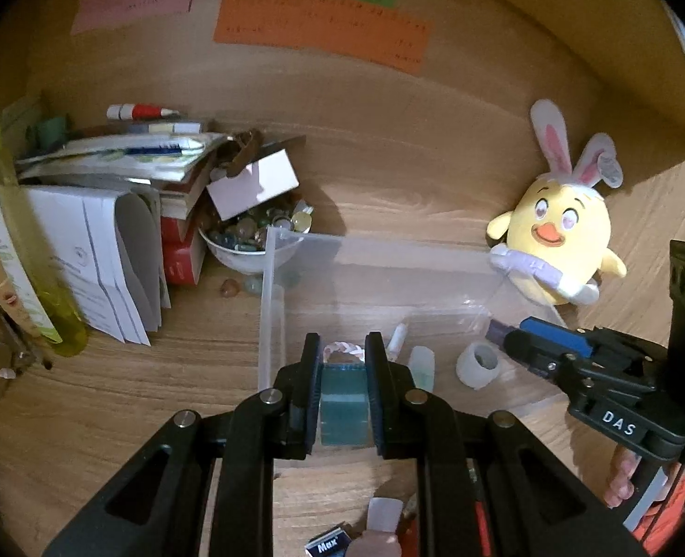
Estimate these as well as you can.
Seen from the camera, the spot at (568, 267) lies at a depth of 26.6 centimetres.
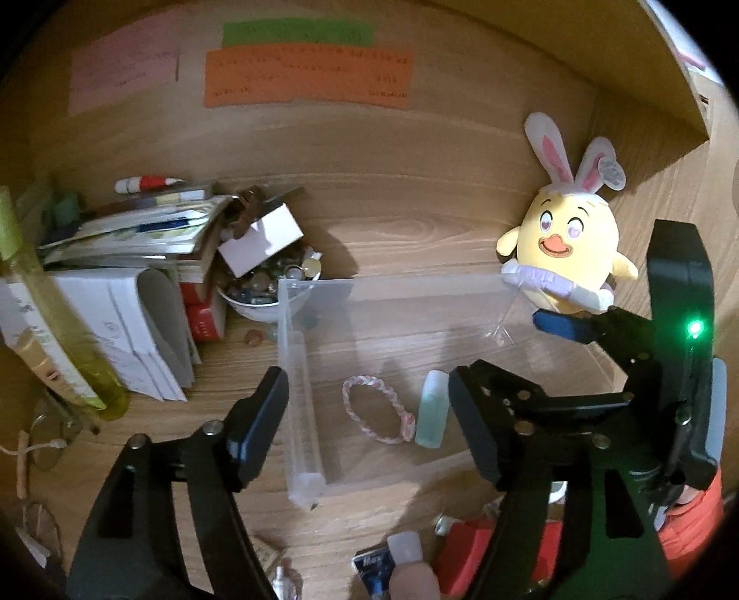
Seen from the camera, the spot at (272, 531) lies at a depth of 13.8 centimetres.
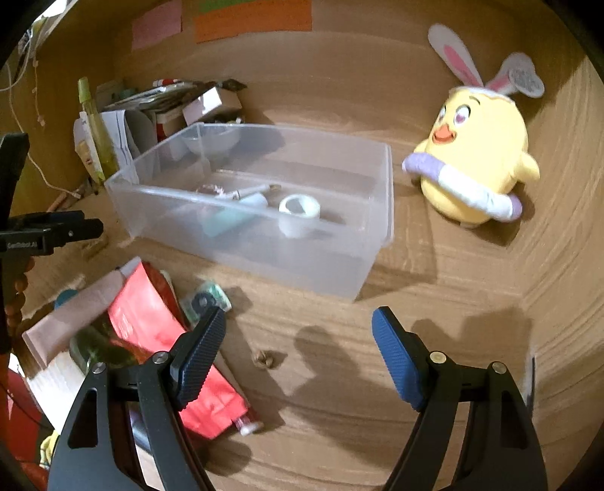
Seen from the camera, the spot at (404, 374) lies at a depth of 7.0 centimetres.
